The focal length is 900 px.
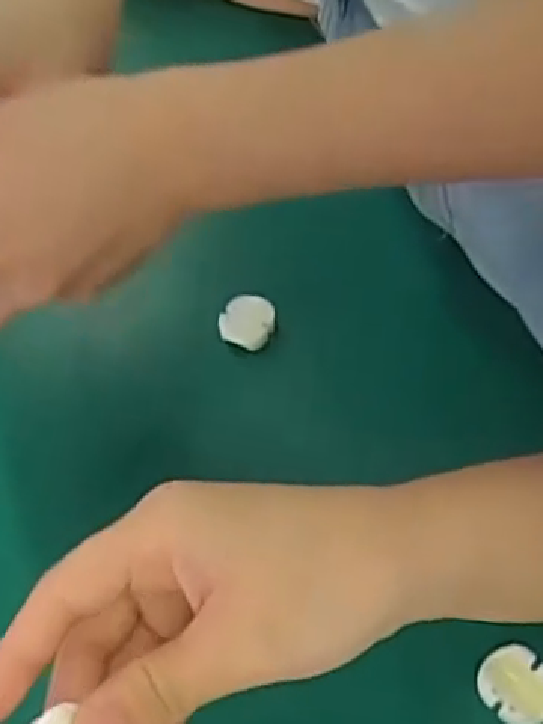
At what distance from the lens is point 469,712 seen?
1.115 ft

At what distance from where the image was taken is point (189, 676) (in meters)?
0.243

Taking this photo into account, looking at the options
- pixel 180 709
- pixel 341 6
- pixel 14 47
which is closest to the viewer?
pixel 180 709

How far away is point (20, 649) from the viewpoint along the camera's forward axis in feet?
0.805

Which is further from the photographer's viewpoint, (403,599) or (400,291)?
(400,291)

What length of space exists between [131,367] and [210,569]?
0.211 metres

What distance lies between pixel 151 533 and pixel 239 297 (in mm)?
211

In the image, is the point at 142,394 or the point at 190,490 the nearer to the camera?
the point at 190,490

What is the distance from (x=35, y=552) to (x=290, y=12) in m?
0.382

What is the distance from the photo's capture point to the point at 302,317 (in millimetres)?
448

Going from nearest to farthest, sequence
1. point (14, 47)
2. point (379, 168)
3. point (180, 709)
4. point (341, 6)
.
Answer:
point (180, 709)
point (379, 168)
point (14, 47)
point (341, 6)

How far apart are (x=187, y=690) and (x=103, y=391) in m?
0.217

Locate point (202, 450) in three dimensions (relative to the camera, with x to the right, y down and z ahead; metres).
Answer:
(-0.034, 0.043, 0.441)

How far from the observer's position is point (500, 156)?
0.846 ft

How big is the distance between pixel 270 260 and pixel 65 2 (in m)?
0.162

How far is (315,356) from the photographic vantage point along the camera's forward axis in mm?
445

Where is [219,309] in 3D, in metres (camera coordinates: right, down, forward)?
(-0.026, -0.026, 0.446)

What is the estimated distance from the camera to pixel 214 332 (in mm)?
448

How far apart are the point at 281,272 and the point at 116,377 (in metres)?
0.097

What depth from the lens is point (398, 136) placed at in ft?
0.844

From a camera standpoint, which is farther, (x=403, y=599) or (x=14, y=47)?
(x=14, y=47)

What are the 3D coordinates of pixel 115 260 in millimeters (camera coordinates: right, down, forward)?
(-53, -35, 303)

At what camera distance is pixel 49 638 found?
24.7 centimetres
